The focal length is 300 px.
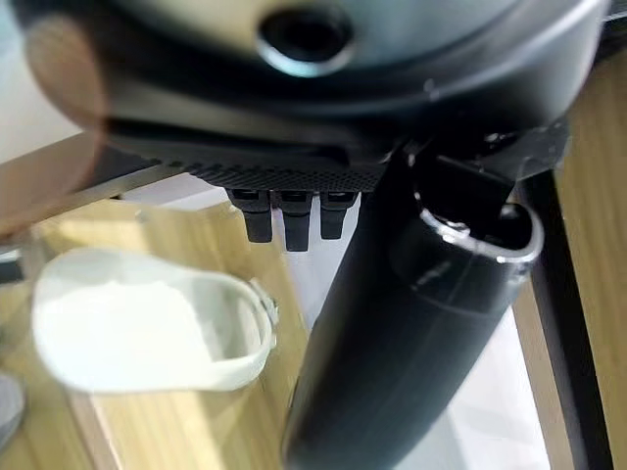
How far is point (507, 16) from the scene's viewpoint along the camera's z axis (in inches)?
1.40

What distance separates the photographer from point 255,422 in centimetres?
34.2

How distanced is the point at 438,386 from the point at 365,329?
0.019m

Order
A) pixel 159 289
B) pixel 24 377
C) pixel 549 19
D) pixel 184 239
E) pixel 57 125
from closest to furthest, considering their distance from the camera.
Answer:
pixel 549 19 < pixel 57 125 < pixel 159 289 < pixel 184 239 < pixel 24 377

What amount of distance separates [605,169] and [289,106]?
9.13 inches

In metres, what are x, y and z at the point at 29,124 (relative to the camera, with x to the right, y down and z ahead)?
(-0.131, -0.054, 0.129)

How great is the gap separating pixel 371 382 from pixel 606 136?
21.7 centimetres

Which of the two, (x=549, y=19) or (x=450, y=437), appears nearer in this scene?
(x=549, y=19)

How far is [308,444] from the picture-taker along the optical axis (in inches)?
3.11

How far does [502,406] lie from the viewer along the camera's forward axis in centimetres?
40.6

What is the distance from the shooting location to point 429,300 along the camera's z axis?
54 millimetres

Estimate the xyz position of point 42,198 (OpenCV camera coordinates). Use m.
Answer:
(-0.102, -0.017, 0.105)

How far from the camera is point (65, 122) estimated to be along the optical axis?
0.401 feet

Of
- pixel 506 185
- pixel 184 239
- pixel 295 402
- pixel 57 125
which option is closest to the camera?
pixel 506 185

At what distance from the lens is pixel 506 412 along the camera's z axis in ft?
1.332

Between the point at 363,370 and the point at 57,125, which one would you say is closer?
the point at 363,370

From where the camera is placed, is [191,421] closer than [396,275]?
No

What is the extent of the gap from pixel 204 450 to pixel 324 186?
0.893 ft

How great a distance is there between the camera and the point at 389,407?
0.065 meters

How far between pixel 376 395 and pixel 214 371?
0.682 feet

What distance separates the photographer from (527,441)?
16.06 inches

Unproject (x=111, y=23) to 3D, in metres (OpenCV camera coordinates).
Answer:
(-0.026, -0.027, 0.035)

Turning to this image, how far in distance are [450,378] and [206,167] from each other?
0.069 metres
